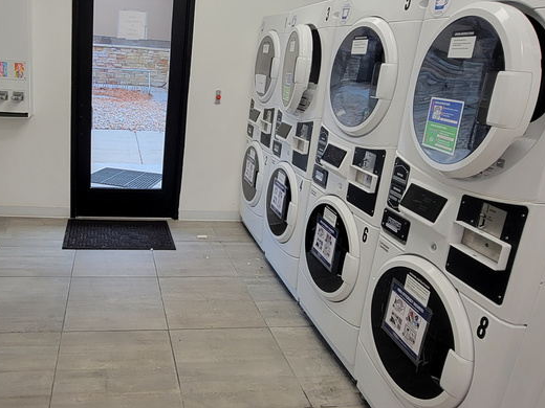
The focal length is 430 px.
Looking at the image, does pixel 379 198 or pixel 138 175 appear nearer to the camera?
pixel 379 198

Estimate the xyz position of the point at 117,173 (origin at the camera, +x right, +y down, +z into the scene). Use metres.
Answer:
(-1.52, -0.31, 4.01)

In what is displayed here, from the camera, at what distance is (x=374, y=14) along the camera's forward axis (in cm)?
223

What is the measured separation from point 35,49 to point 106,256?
186 centimetres

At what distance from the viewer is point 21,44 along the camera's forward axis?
305 centimetres

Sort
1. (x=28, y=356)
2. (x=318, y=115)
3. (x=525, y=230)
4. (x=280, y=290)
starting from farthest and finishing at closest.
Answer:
(x=280, y=290) > (x=318, y=115) > (x=28, y=356) > (x=525, y=230)

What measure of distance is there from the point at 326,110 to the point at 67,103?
2.26 metres

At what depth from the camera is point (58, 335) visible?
234 centimetres

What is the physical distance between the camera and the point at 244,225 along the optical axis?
13.9 ft

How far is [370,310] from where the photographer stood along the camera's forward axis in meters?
2.21

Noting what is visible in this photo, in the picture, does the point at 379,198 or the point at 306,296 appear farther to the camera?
the point at 306,296

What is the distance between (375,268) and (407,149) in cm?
58

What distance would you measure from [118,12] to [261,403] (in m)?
3.16

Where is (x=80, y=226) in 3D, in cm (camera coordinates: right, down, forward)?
(-177, 21, 370)

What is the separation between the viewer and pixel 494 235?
1.58 m

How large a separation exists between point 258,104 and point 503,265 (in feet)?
8.38

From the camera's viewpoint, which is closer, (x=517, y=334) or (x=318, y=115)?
(x=517, y=334)

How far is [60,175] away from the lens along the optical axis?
3653 mm

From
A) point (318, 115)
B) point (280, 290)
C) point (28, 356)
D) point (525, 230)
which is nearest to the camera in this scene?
point (525, 230)

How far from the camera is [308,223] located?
2.79 meters

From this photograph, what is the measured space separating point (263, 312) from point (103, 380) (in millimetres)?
1162

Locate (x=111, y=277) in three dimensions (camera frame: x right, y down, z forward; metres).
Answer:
(-1.17, 0.53, 3.00)

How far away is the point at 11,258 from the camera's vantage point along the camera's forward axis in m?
2.96
